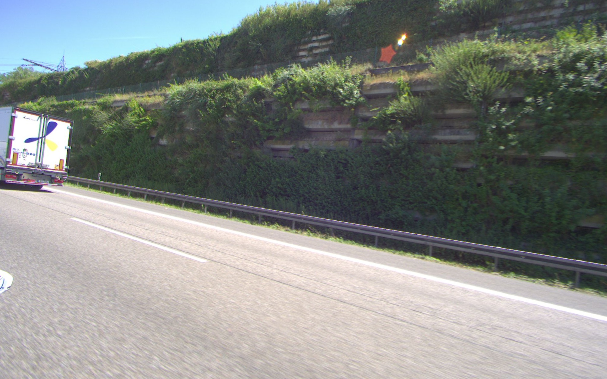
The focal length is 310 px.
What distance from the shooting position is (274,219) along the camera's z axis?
670 inches

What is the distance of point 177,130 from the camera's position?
24.6 m

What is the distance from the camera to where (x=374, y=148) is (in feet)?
51.2

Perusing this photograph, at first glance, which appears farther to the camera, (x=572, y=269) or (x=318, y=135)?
(x=318, y=135)

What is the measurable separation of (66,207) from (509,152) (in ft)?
57.4

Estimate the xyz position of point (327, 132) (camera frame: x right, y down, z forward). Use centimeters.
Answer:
(132, -380, 1867)

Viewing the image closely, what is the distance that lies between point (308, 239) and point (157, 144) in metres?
19.9

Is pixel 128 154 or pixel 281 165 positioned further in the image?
pixel 128 154

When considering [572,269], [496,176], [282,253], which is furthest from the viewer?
[496,176]

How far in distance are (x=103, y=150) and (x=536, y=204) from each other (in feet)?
108

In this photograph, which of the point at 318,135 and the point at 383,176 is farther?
the point at 318,135

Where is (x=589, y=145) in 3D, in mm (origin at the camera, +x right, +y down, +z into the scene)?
(10542, -1892, 11561)

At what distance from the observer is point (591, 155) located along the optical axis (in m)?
11.6

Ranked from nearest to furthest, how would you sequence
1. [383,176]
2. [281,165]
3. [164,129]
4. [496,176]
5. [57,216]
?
[57,216] < [496,176] < [383,176] < [281,165] < [164,129]

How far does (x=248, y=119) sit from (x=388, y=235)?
40.3 feet

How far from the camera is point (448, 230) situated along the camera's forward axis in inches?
499

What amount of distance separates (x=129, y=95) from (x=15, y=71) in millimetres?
59489

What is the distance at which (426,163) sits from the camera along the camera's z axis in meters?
14.1

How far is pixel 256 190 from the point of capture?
1856 centimetres

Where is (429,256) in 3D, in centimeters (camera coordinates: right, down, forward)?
(463, 211, 1162)

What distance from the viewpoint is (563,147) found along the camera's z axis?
1192 cm

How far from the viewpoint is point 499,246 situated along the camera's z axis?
1140 cm

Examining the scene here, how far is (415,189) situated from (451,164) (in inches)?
71.4
